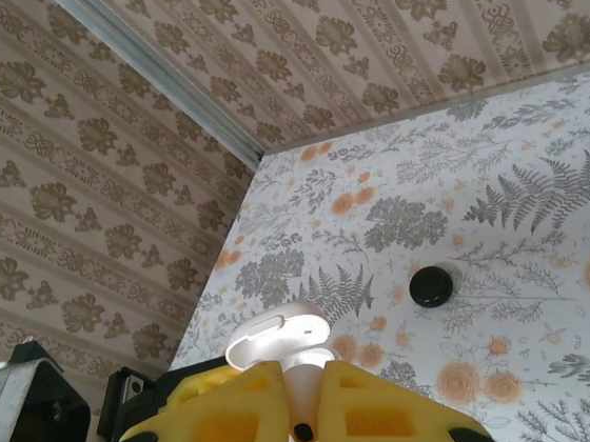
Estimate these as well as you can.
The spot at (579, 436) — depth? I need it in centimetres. 32.0 centimetres
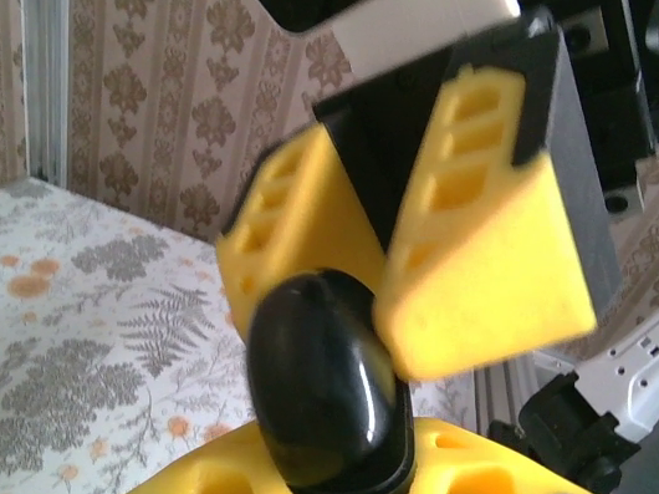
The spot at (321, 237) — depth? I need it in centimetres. 11.6 centimetres
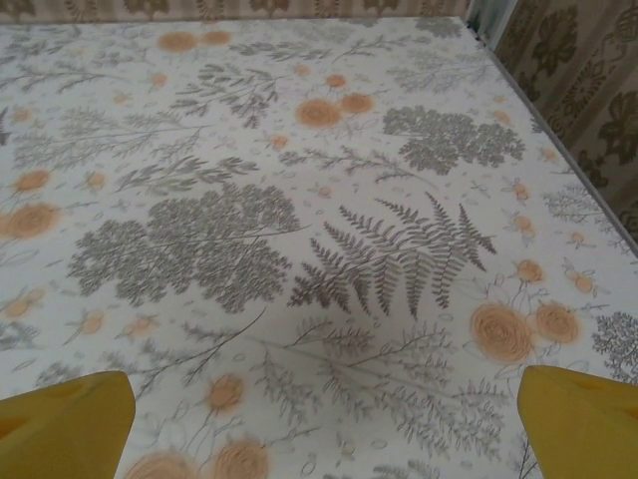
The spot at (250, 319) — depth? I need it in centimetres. 24.3 centimetres
